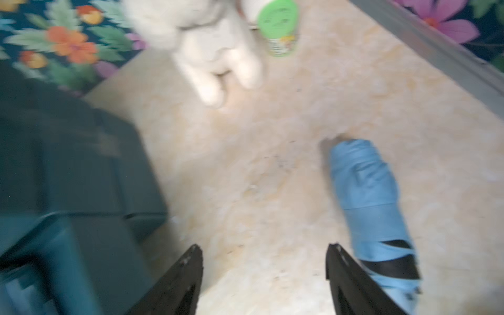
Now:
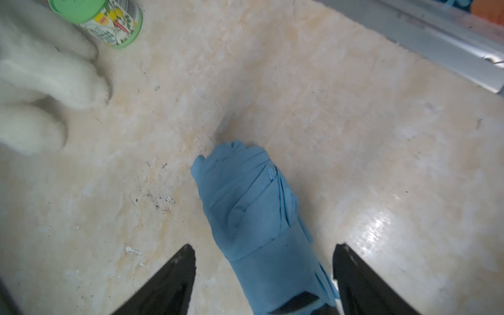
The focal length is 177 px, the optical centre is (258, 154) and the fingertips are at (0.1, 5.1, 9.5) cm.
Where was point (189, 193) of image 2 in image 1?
[307, 165]
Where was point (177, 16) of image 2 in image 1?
[324, 48]
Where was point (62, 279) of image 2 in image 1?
[200, 190]
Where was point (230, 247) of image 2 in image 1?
[361, 198]
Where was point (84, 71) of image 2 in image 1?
[260, 67]
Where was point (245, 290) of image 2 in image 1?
[356, 228]
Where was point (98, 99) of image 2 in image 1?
[257, 86]
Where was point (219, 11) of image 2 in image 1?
[357, 54]
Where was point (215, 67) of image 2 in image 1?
[346, 89]
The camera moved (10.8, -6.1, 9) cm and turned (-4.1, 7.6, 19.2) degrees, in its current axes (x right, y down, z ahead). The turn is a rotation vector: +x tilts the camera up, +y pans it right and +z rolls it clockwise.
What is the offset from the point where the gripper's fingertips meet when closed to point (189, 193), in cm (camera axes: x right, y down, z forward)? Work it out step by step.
Match in image 1: (307, 165)
Lens distortion: small
With the camera's turn undone = (307, 165) rotated by (4.1, -7.6, -19.2) degrees = (282, 140)
Parallax in x = 282 - 189 = 93 px
Pixels from centre = 282 - 258 = 24 px
Depth = (focal length × move right - pixels from centre × move ahead) / parallax = (177 × 10.8 - 24 × 9) / 93 = (1911.6 - 216) / 93 = 1695.6 / 93 = 18.2 cm
Right of the camera ≈ -7.1 cm
Down from the camera ≈ 3.8 cm
Offset = (right, down, depth) - fingertips = (-7.1, 3.8, 18.2) - (0.1, 5.1, 9.5) = (-7.2, -1.3, 8.7) cm
If I closed now, would that point be between the fingertips? no
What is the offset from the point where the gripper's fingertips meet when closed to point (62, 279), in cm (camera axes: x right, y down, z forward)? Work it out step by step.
Match in image 1: (200, 190)
Lens distortion: small
With the camera's turn undone = (200, 190) rotated by (4.1, -7.6, -19.2) degrees = (188, 200)
Parallax in x = 188 - 62 = 126 px
Pixels from centre = 188 - 258 = -70 px
Depth = (focal length × move right - pixels from centre × move ahead) / parallax = (177 × 10.8 - (-70) × 9) / 126 = (1911.6 - (-630)) / 126 = 2541.6 / 126 = 20.2 cm
Right of the camera ≈ -22.4 cm
Down from the camera ≈ 13.4 cm
Offset = (right, down, depth) - fingertips = (-22.4, 13.4, 20.2) - (0.1, 5.1, 9.5) = (-22.5, 8.3, 10.7) cm
If I closed now, would that point be between the fingertips? no
